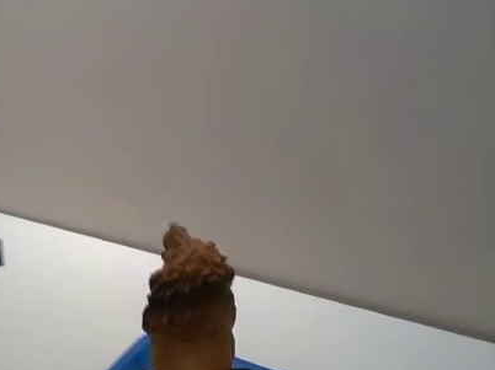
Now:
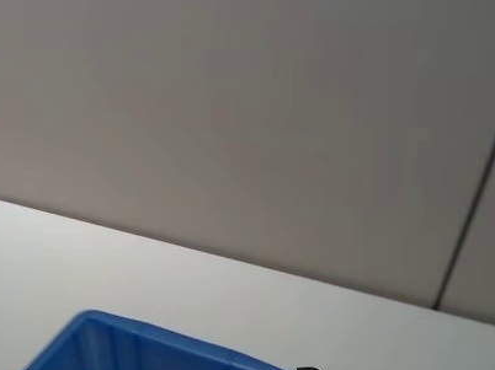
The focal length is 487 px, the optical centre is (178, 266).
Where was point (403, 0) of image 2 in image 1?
[461, 36]
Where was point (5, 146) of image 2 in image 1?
[81, 183]
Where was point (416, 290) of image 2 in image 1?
[488, 325]
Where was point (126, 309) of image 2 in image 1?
hidden
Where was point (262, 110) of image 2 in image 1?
[322, 145]
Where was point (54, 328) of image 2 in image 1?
[120, 352]
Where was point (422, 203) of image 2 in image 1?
[490, 235]
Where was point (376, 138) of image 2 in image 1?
[438, 170]
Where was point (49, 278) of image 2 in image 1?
[117, 305]
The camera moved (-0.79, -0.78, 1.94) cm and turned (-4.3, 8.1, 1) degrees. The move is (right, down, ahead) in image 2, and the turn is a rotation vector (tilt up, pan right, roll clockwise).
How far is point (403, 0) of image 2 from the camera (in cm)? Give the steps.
Same point in image 1: (461, 36)
Lens distortion: small
With the camera's turn undone = (461, 36) rotated by (4.3, -8.1, -1) degrees = (380, 3)
Shift in x = 380 − 403 = -23 px
Pixels from centre = 380 − 178 = 202 px
Depth = (focal length × move right − pixels from centre × move ahead) ÷ shift = (487 × (-0.79) − 202 × 1.94) ÷ (-23) = (-384.73 − 391.88) ÷ (-23) = -776.61 ÷ (-23) = 33.8 cm
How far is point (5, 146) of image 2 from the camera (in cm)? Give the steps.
Same point in image 1: (81, 183)
Lens distortion: small
With the camera's turn undone = (81, 183) rotated by (4.3, -8.1, -1) degrees = (3, 143)
Shift in y = 143 − 146 = -3 px, too small to triangulate
Estimated depth ≈ 60.3 cm
